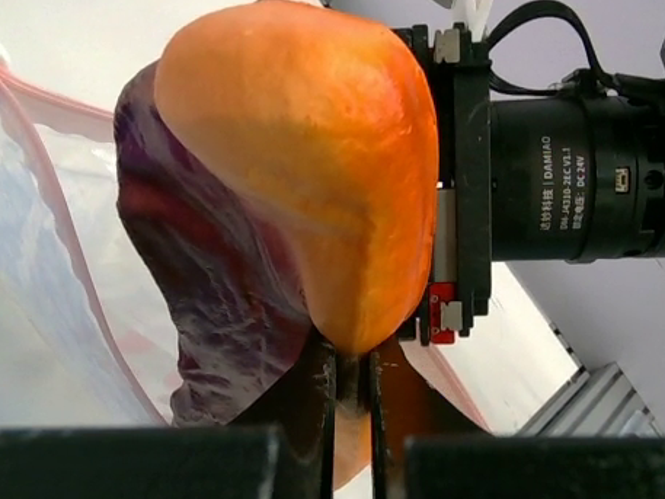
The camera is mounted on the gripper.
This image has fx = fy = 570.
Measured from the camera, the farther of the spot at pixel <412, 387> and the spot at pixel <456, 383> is the spot at pixel <456, 383>.
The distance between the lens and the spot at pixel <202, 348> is 157 millimetres.
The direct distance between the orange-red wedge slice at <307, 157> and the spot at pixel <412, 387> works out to 43 millimetres.
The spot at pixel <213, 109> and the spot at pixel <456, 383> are 557 millimetres apart.
